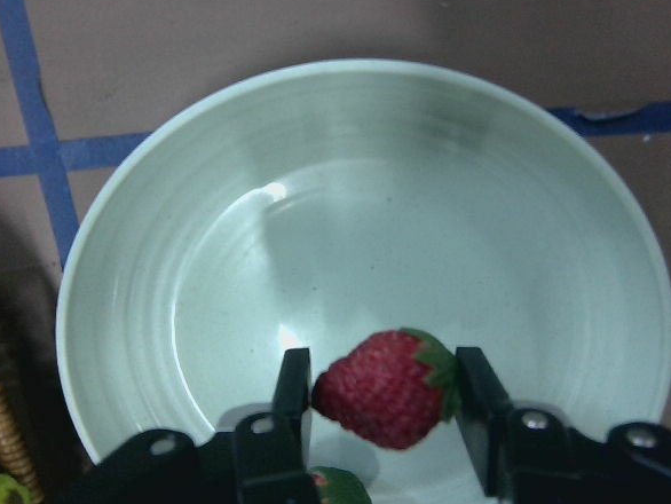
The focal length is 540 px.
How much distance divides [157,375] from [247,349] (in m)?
0.033

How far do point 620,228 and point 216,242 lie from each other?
12.6 centimetres

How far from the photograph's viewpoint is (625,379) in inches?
6.98

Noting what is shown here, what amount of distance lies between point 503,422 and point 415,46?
0.111 meters

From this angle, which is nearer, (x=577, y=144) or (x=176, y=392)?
(x=577, y=144)

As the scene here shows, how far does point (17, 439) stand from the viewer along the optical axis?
17.1cm

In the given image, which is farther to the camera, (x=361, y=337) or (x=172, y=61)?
(x=361, y=337)

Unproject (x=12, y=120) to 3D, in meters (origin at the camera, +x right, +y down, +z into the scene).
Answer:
(-0.104, -0.042, 0.174)

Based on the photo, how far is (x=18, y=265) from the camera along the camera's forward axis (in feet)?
0.624

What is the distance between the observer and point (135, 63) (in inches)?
6.57

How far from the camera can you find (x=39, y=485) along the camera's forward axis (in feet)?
0.589

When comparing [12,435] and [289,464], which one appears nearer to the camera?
[289,464]

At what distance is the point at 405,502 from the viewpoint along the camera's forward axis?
0.210 meters

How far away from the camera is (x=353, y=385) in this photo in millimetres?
137

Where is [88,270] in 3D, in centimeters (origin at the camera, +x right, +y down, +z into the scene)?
(-7.6, 0.6, 16.5)

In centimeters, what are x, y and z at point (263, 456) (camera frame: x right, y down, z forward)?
(-1.3, 3.7, 9.7)

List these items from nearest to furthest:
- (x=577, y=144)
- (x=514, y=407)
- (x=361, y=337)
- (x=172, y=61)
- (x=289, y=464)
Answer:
(x=289, y=464) < (x=514, y=407) < (x=577, y=144) < (x=172, y=61) < (x=361, y=337)

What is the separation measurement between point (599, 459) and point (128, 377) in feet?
0.490

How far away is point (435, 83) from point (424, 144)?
0.023 metres

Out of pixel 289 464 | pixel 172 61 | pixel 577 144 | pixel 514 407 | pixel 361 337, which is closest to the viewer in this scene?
pixel 289 464

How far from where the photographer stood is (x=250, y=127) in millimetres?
157

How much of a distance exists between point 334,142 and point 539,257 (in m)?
0.076

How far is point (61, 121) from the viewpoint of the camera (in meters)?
0.173
